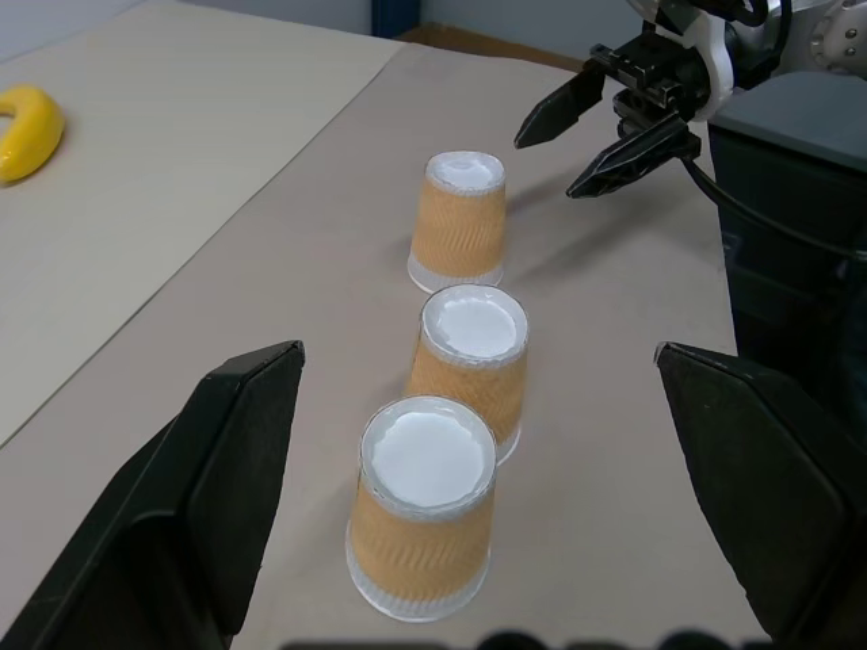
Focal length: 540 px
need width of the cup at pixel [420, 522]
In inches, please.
approximately 2.1 inches
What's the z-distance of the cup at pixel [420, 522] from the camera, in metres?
approximately 0.193 metres
